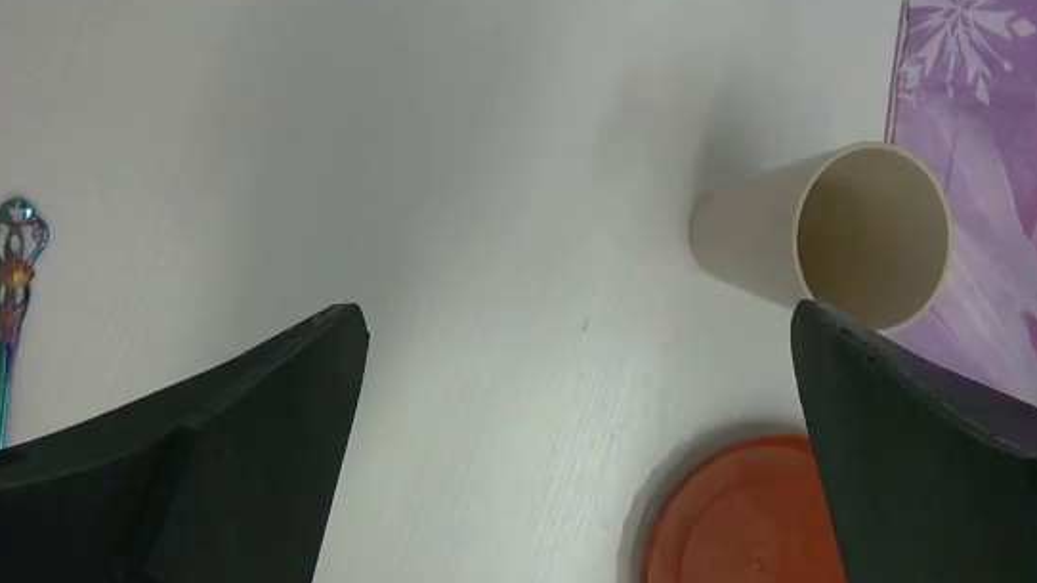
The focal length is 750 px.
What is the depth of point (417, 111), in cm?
39.7
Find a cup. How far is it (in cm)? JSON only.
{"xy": [843, 228], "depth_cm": 40.4}
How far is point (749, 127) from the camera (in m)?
0.454
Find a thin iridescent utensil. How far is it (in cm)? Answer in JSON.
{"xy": [16, 230], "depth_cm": 34.4}
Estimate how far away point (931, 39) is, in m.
0.495
